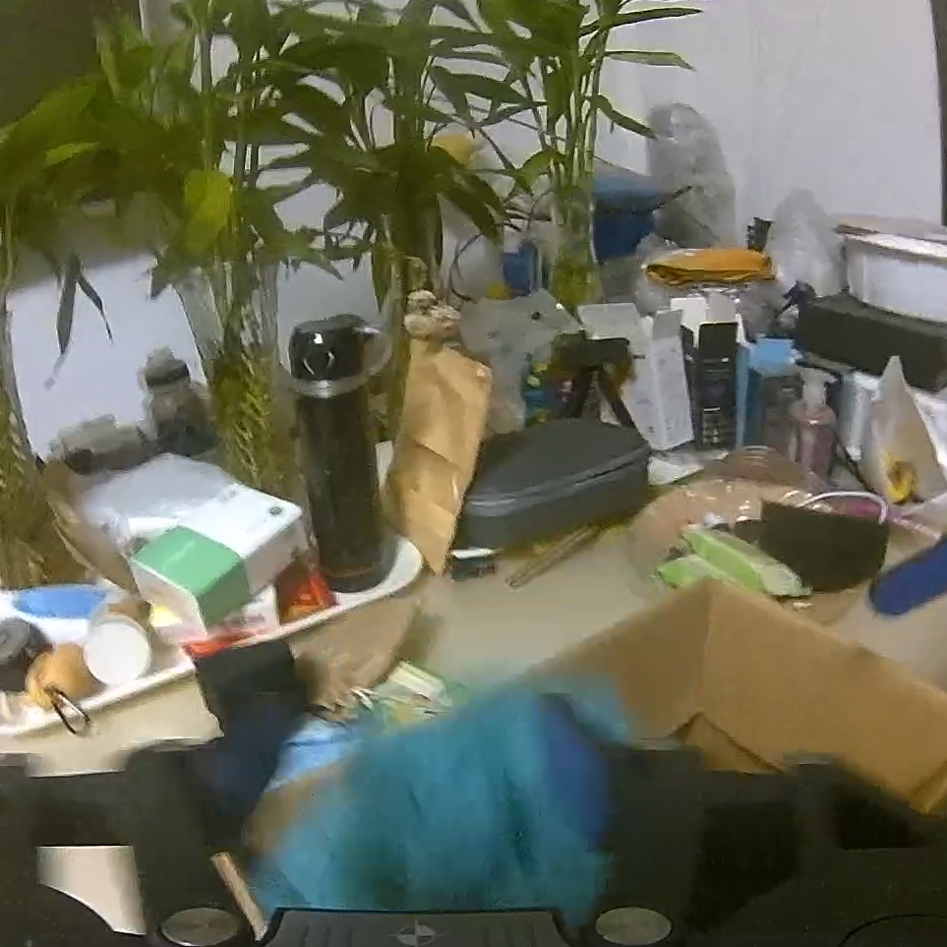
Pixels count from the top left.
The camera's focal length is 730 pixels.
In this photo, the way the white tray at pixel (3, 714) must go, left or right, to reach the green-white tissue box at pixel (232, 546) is right.
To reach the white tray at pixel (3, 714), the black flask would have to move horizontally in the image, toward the left.
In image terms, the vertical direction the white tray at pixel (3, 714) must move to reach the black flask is up.
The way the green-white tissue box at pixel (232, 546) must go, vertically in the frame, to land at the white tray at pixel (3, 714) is down.
